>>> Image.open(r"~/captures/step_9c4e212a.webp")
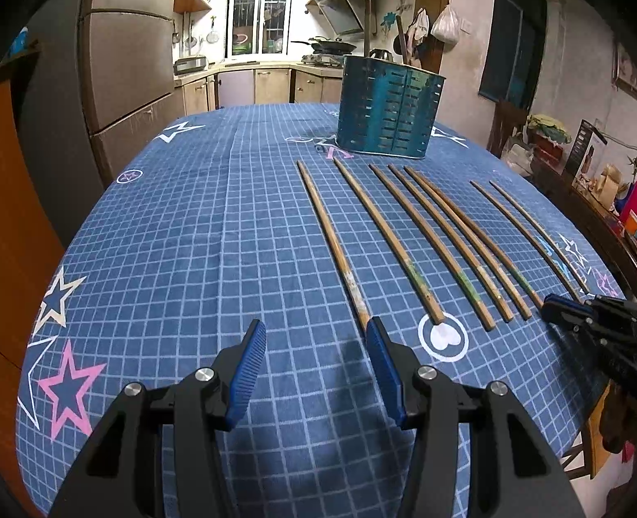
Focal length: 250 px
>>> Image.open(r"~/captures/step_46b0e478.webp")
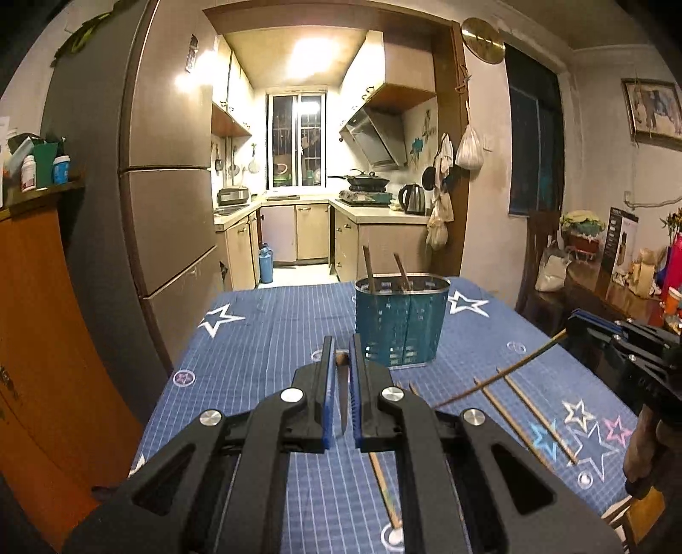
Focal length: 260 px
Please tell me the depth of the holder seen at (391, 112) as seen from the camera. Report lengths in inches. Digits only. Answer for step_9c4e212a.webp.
11.4
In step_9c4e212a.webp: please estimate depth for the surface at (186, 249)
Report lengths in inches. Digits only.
6.8
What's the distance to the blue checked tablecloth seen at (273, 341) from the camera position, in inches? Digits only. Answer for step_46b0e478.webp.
19.2
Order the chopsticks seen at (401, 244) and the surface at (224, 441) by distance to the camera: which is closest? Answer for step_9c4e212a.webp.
surface at (224, 441)
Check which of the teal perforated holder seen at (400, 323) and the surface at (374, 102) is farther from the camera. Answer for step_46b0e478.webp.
surface at (374, 102)
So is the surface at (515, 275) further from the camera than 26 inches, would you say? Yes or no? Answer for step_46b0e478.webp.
Yes.
